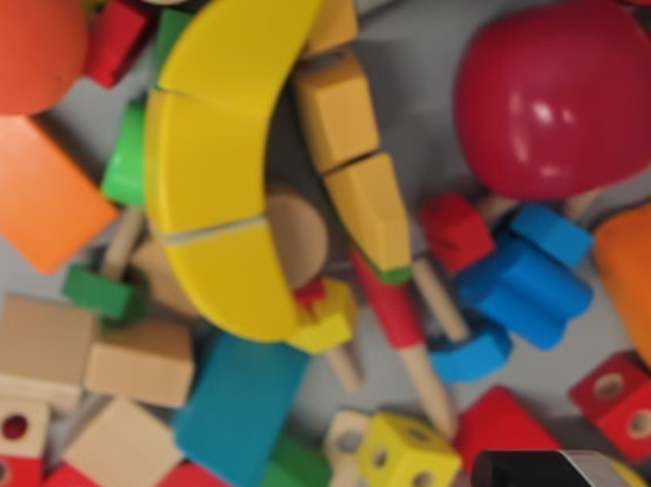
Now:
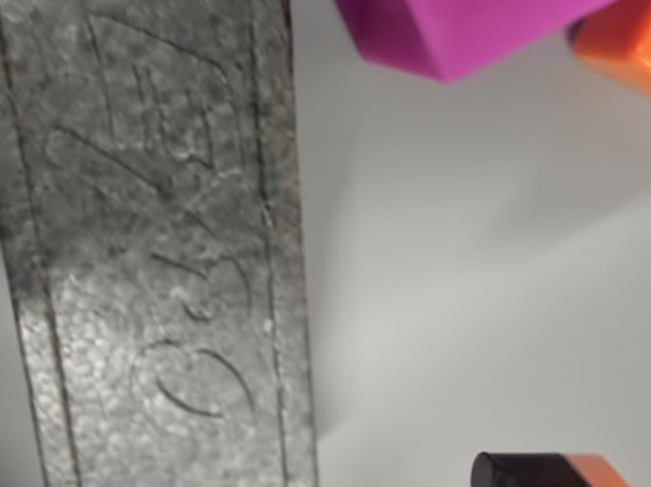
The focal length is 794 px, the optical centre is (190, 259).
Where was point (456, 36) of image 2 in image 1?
out of view
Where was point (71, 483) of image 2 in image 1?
out of view
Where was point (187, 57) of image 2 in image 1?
out of view
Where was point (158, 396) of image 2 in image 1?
out of view
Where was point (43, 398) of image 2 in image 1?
out of view
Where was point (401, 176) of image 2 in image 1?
out of view
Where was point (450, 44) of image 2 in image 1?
out of view
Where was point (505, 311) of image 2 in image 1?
out of view
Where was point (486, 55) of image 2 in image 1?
out of view
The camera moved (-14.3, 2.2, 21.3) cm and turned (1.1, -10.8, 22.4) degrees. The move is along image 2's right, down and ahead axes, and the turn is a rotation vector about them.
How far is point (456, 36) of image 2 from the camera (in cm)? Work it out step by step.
Same point in image 1: out of view, so can't triangulate
Estimated depth: about 10.2 cm
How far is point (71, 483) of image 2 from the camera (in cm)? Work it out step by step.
Same point in image 1: out of view, so can't triangulate
Estimated depth: about 14.7 cm
